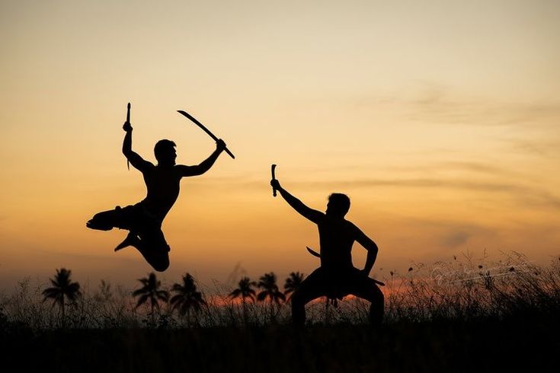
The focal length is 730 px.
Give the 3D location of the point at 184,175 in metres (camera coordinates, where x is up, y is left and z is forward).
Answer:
(0.19, 1.68, 12.84)

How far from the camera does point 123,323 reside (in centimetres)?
1014

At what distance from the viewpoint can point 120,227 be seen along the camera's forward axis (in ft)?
41.5

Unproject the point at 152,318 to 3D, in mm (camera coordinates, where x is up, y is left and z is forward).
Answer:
(-2012, 1936, 11180)

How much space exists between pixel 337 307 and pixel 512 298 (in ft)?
9.18

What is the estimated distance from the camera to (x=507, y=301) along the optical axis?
1171 centimetres

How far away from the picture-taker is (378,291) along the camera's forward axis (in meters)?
11.0

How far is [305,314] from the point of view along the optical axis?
10.7m

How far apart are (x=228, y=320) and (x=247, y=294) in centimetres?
57

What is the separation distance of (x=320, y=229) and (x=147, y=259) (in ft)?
11.2

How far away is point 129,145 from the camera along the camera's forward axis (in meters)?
12.4

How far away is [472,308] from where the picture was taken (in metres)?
11.8

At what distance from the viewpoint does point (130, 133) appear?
12398 mm

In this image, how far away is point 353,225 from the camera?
1111 centimetres

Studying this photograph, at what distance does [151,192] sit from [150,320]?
7.93 ft

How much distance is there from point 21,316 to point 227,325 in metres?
3.55

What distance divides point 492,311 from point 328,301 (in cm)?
267

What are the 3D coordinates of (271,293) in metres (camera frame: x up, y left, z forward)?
(-1.61, 0.13, 11.06)
